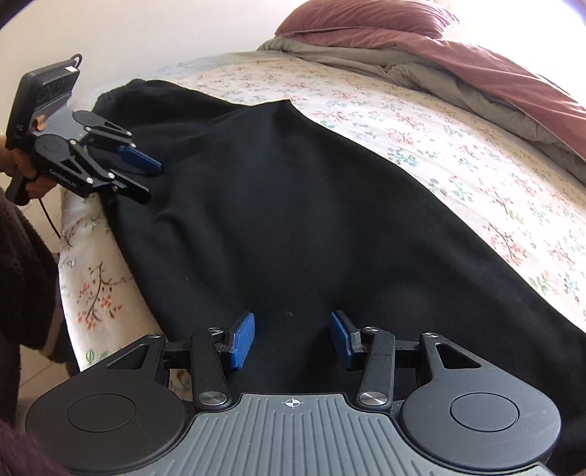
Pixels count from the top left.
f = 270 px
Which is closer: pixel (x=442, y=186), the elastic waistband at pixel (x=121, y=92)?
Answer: pixel (x=442, y=186)
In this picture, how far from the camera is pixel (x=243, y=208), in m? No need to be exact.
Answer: approximately 0.22 m
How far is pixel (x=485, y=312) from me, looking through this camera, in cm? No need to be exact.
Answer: approximately 15 cm
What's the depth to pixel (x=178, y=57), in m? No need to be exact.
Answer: approximately 1.19 m
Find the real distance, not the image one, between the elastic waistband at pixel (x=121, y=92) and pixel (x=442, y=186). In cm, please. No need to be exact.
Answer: approximately 56 cm
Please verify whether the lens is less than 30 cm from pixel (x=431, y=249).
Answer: yes
